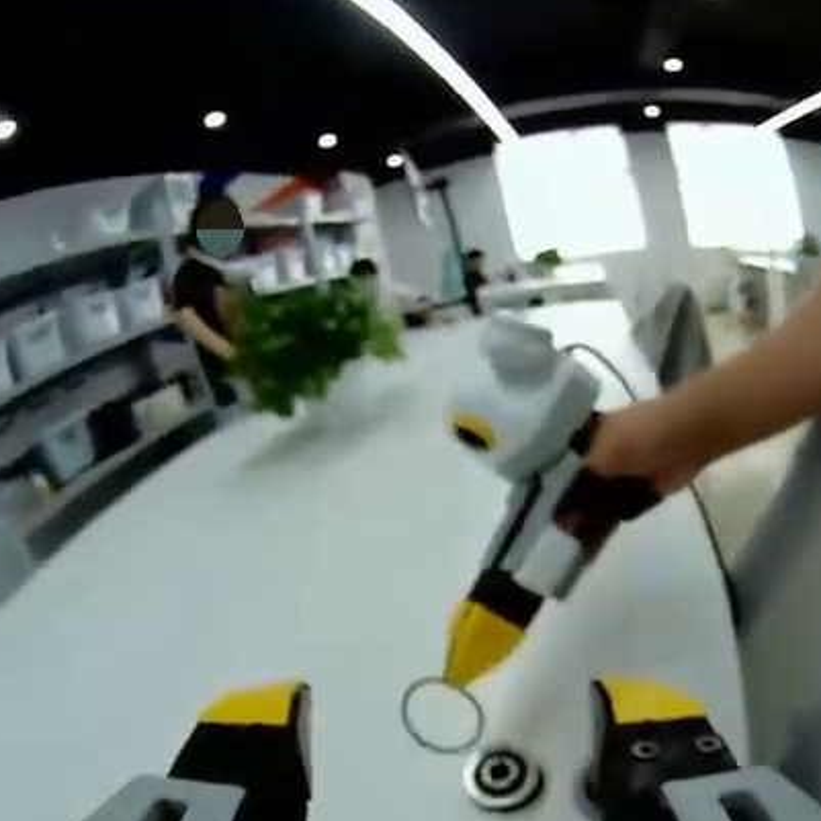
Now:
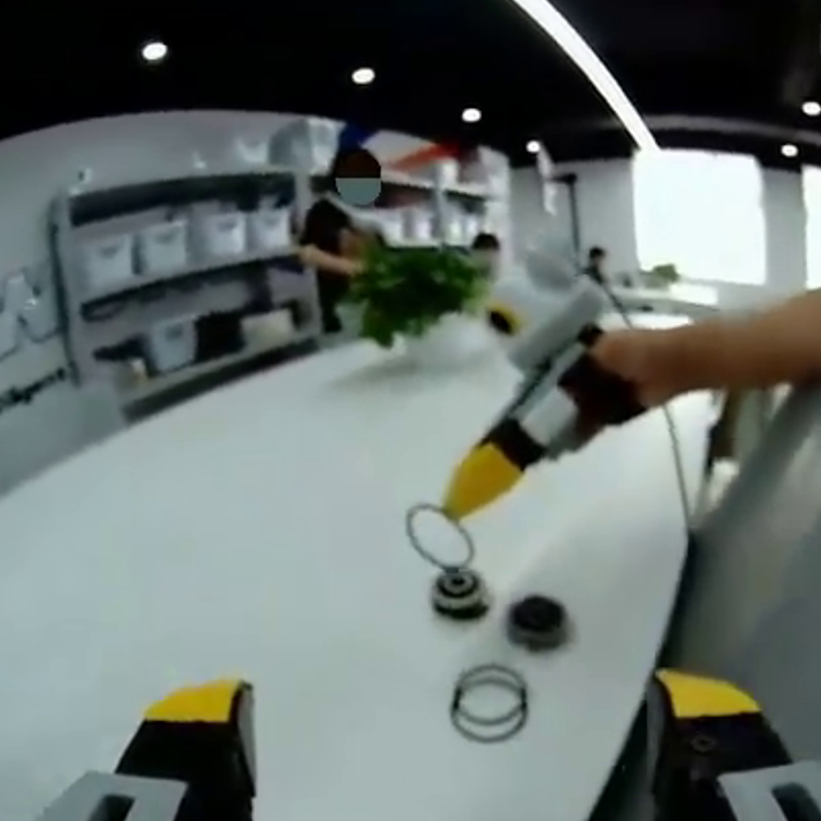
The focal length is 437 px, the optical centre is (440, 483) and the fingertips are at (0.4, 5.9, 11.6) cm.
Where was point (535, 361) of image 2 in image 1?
[518, 475]
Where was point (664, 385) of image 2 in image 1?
[680, 466]
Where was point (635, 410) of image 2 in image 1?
[649, 502]
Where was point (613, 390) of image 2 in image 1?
[621, 491]
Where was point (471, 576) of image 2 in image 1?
[513, 758]
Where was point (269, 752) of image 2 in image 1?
out of view
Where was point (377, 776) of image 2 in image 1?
out of view
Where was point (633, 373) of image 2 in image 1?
[643, 467]
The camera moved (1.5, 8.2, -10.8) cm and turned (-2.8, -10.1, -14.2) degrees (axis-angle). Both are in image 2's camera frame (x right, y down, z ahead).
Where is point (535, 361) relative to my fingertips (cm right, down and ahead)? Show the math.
Same point in image 1: (518, 475)
Lens distortion: small
Without the rotation = (518, 475) rotated by (2.8, 10.1, 14.2) degrees = (603, 483)
Disparity in y = 483 - 361 = 122 px
Pixels from centre = 483 - 483 = 0 px
Depth = (focal length · move down - pixels from centre · move ahead) / disparity = (437 · 8.2 - 0 · (-10.8)) / 122 = (3583.4 - 0) / 122 = 3583.4 / 122 = 29.4 cm
Right of the camera ≈ 6.6 cm
Down from the camera ≈ -8.6 cm
Offset = (right, down, depth) - fingertips = (6.6, -8.6, 29.4) - (0.4, 5.9, 11.6) = (6.2, -14.5, 17.8) cm
Between the fingers? no
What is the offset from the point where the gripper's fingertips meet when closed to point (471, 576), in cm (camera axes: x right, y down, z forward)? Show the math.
Same point in image 1: (513, 758)
Lens distortion: too large to triangulate
Depth ≈ 31.3 cm
Right of the camera ≈ 2.3 cm
Down from the camera ≈ 6.8 cm
Offset = (right, down, depth) - fingertips = (2.3, 6.8, 31.3) - (0.4, 5.9, 11.6) = (1.9, 0.9, 19.7) cm
Between the fingers? no
